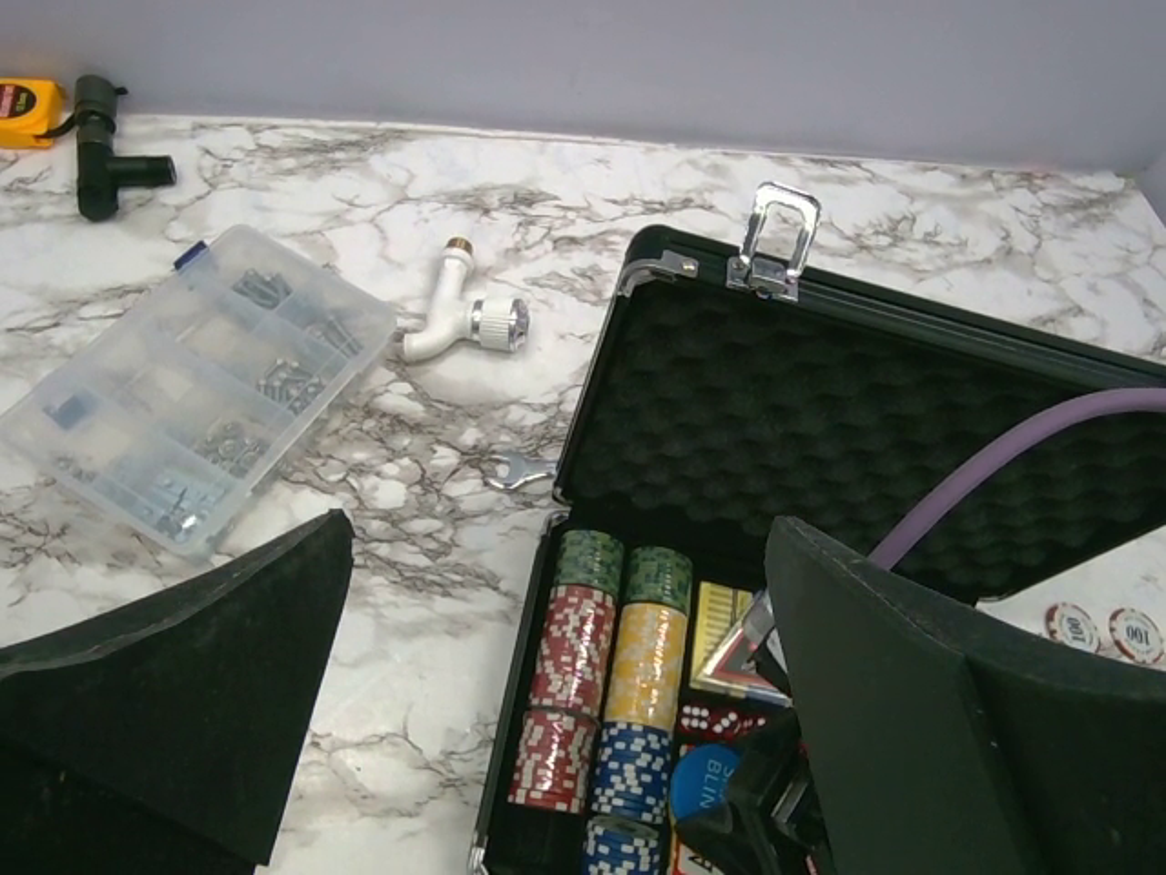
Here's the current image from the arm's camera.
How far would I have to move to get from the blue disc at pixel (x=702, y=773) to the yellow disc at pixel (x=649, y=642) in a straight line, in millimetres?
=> 73 mm.
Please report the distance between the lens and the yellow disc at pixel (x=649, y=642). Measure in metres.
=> 0.401 m.
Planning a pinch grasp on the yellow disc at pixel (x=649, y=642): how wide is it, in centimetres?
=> 3.9 cm.
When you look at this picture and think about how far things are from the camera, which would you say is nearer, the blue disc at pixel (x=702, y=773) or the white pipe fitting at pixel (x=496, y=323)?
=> The blue disc.
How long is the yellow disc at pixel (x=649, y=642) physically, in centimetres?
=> 6.4 cm.
